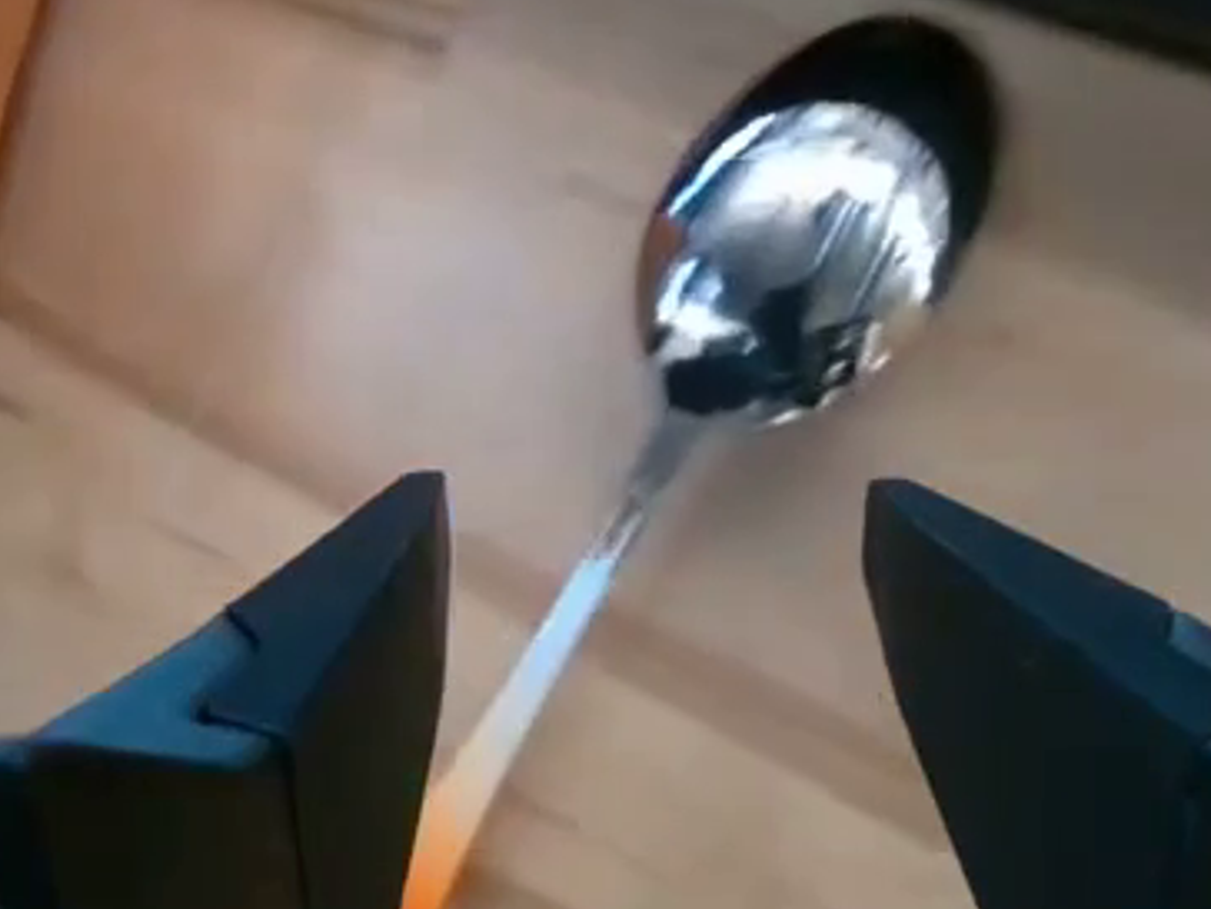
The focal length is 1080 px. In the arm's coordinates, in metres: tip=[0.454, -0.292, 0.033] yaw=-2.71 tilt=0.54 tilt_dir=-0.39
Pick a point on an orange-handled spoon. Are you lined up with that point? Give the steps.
Orange-handled spoon: at (780, 284)
Spot straight below the gripper: (754, 487)
Error right in the picture ≈ 0.006 m
Error up in the picture ≈ 0.025 m
Picture right, in the arm's axes = (cos(yaw), sin(yaw)) = (cos(-2.71), sin(-2.71)) = (-0.908, -0.418)
Picture up, in the arm's axes = (-sin(yaw), cos(yaw)) = (0.418, -0.908)
Move = error right * picture right + error up * picture up = 0.006 * (-0.908, -0.418) + 0.025 * (0.418, -0.908) = (0.005, -0.025) m
Goal = tip + move = (0.454, -0.292) + (0.005, -0.025) = (0.459, -0.317) m
Distance to move = sqrt(0.005^2 + (-0.025)^2) = 0.025 m
Lined up (within 0.02 m)? 0.025 >= 0.02, so no
